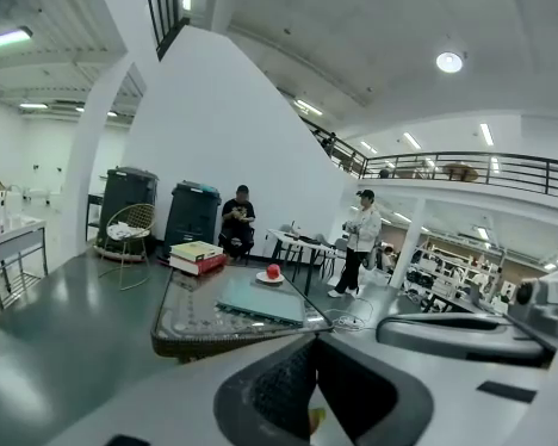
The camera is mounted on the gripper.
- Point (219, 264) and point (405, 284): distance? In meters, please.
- 4.42 m.
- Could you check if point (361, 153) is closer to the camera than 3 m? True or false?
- False.
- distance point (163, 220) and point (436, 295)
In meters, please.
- 3.61 m.
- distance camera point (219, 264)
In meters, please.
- 0.98 m.
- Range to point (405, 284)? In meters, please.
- 3.53 m.
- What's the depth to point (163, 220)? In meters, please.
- 2.62 m.
